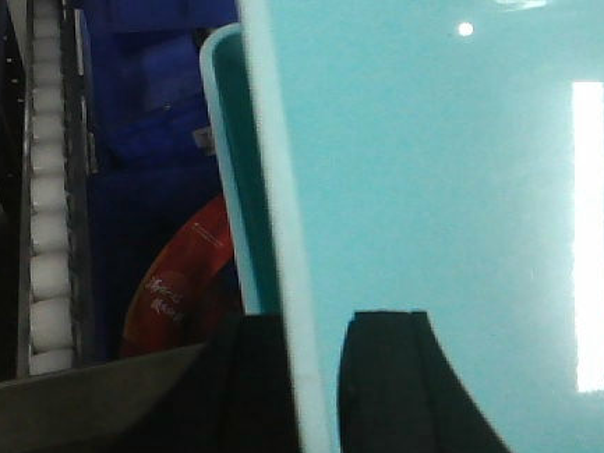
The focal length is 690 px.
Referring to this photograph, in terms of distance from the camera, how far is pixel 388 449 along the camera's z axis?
8.1 centimetres

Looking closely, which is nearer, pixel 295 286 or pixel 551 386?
pixel 295 286

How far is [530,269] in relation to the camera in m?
0.207

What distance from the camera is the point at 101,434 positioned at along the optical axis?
0.405 m

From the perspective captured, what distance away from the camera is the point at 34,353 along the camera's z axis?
471 mm

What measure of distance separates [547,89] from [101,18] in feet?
1.995

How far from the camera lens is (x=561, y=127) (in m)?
0.212

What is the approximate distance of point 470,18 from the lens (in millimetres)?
214

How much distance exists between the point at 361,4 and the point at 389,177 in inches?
2.20

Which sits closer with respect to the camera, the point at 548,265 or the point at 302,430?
the point at 302,430

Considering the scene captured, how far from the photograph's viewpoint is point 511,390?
205mm

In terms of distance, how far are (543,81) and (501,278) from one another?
6.4 centimetres

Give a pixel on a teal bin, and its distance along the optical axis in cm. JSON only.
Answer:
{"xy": [511, 134], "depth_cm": 21.1}

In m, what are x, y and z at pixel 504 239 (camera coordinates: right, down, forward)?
(0.061, 0.004, 0.208)

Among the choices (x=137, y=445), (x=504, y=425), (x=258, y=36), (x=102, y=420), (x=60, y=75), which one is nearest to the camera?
(x=137, y=445)

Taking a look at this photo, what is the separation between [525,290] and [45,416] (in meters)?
0.295

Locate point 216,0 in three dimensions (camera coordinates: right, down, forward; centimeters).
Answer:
(-8.9, -23.6, 70.4)

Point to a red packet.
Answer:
(179,289)

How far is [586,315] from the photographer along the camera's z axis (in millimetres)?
207
